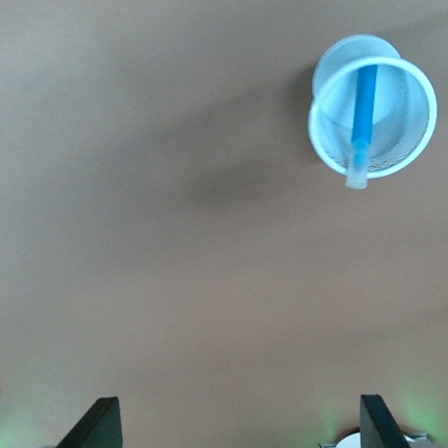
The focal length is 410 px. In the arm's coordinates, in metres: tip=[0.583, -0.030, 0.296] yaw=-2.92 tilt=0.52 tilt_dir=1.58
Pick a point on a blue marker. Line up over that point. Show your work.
Blue marker: pixel (362, 119)
Spot straight below the gripper: (288, 139)
Error right in the picture: about 0.062 m
Error up in the picture: about 0.042 m
Picture right, in the arm's axes = (cos(yaw), sin(yaw)) = (cos(-2.92), sin(-2.92)) = (-0.976, -0.220)
Picture up, in the arm's axes = (-sin(yaw), cos(yaw)) = (0.220, -0.976)
Move = error right * picture right + error up * picture up = 0.062 * (-0.976, -0.220) + 0.042 * (0.220, -0.976) = (-0.051, -0.055) m
New position = tip + move = (0.583, -0.030) + (-0.051, -0.055) = (0.532, -0.085) m
Distance to move = sqrt((-0.051)^2 + (-0.055)^2) = 0.075 m
Lined up before moving (within 0.02 m)? 0.075 >= 0.02, so no
